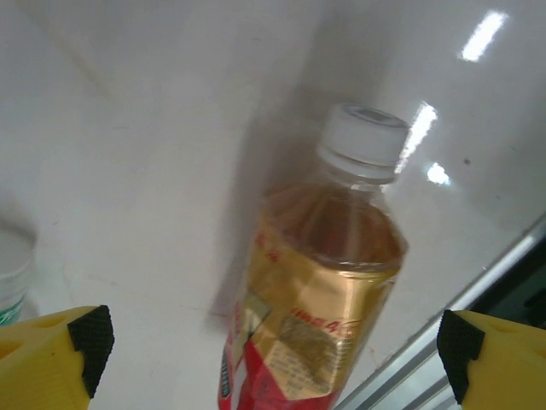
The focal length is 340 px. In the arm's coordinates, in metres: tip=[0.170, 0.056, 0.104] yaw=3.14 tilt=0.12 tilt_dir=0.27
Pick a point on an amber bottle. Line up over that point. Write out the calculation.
Amber bottle: pixel (320, 290)
Going straight down, the gripper lands at: (286, 252)
Gap right in the image ≈ 0.013 m
Gap up in the image ≈ -0.011 m
Image right, in the arm's axes = (cos(yaw), sin(yaw)) = (cos(3.14), sin(3.14)) = (-1.000, 0.002)
Image up, in the arm's axes = (-sin(yaw), cos(yaw)) = (-0.002, -1.000)
Move = gap right * image right + gap up * image up = 0.013 * (-1.000, 0.002) + (-0.011) * (-0.002, -1.000) = (-0.013, 0.011) m
Goal = tip + move = (0.170, 0.056) + (-0.013, 0.011) = (0.157, 0.067) m
Length of the move = sqrt((-0.013)^2 + 0.011^2) = 0.017 m
Lined up before moving (within 0.02 m)? 0.017 < 0.02, so yes
